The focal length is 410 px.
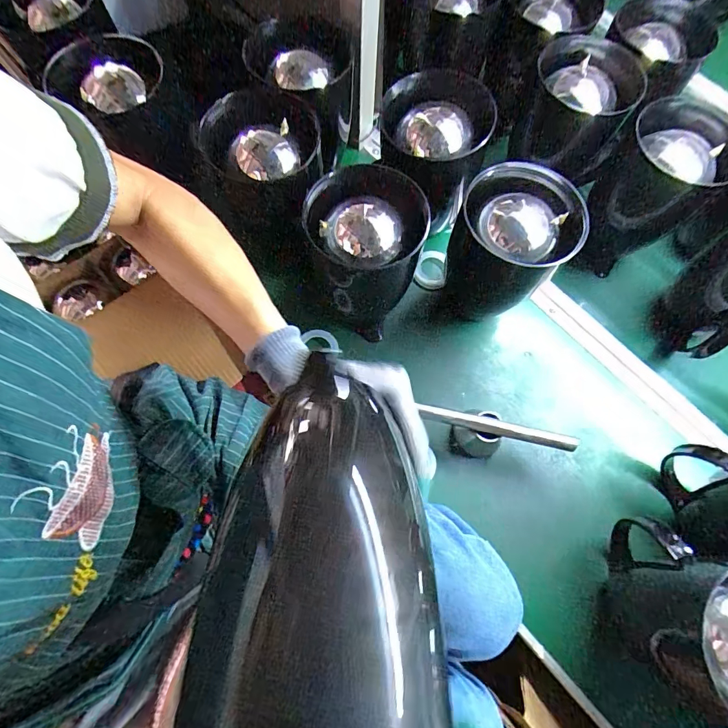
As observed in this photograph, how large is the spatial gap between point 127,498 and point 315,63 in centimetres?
53.3

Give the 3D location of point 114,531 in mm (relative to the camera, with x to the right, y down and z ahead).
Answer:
(-195, 131, 323)

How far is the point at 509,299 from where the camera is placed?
0.53 metres

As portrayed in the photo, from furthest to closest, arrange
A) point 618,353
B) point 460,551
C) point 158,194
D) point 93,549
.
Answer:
point 618,353, point 460,551, point 158,194, point 93,549

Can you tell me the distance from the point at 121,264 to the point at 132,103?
0.27 m

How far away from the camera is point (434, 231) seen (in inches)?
24.40

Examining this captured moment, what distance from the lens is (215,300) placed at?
331 mm

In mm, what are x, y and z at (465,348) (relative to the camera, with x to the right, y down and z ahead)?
(146, -23, 591)

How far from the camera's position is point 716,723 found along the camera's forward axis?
0.44 meters

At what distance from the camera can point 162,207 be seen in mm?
334

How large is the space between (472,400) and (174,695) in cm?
44.1

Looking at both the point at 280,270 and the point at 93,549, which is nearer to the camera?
the point at 93,549

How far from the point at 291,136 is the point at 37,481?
412mm

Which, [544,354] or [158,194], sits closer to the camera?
[158,194]

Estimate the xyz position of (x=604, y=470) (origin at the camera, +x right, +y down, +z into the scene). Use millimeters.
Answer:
(311, 138, 535)

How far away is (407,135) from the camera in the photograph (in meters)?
0.50

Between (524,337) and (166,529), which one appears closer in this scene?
(166,529)

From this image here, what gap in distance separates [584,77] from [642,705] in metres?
0.76

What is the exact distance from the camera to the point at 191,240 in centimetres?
32.7

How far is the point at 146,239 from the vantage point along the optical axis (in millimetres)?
346

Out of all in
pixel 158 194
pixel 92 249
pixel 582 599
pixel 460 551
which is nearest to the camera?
pixel 158 194

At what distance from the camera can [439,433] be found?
0.54 meters

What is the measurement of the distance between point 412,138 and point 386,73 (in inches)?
3.97
